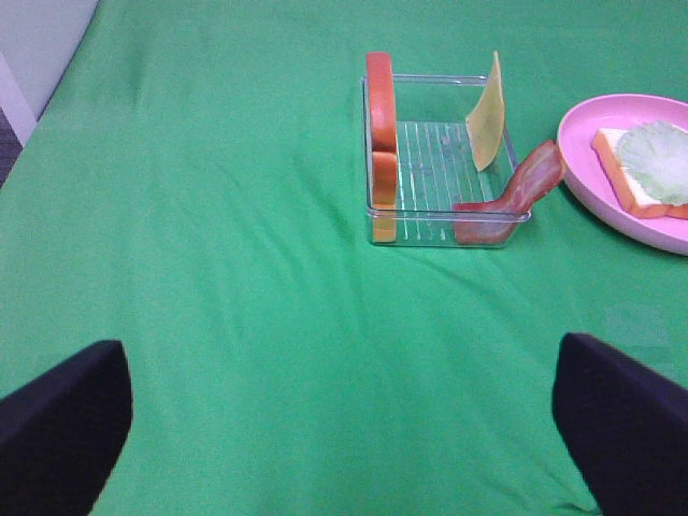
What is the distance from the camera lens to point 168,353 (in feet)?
1.26

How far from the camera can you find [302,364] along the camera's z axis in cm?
38.3

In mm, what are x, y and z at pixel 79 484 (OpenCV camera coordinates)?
(-48, 46, 99)

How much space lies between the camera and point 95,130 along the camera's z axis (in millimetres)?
539

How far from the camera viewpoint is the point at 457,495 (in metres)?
0.33

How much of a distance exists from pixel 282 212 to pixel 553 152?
9.11 inches

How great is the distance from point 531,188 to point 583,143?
16.8 cm

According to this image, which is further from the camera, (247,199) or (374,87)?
(247,199)

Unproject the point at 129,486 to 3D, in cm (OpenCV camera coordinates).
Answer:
(-12.9, 15.3, 32.6)

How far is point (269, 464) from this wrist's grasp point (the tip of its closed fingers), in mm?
249

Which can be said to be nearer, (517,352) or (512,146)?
(517,352)

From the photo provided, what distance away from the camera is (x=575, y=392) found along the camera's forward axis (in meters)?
0.11

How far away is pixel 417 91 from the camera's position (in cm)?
59.2

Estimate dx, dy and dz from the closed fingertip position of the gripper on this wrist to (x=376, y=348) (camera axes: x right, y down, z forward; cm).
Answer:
(2.6, 5.3, 27.3)

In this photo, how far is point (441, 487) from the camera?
0.33 meters

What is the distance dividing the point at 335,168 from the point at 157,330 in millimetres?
226

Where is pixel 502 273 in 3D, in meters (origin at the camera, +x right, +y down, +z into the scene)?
(0.134, 0.033, 0.444)

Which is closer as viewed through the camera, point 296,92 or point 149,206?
point 149,206

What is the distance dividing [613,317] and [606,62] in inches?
15.10

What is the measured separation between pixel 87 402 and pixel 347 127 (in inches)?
19.06

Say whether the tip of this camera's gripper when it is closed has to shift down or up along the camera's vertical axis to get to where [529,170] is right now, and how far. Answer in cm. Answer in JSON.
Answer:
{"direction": "up", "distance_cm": 8.3}

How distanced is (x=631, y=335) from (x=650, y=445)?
0.37 metres

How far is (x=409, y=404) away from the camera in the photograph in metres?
0.37

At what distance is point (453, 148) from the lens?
1.787ft

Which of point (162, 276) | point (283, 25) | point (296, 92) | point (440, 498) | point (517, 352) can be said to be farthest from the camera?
point (283, 25)

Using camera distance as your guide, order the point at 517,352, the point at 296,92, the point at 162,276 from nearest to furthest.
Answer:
1. the point at 517,352
2. the point at 162,276
3. the point at 296,92

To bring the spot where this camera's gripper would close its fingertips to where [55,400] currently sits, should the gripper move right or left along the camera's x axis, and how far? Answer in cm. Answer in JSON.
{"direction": "left", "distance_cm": 4.8}
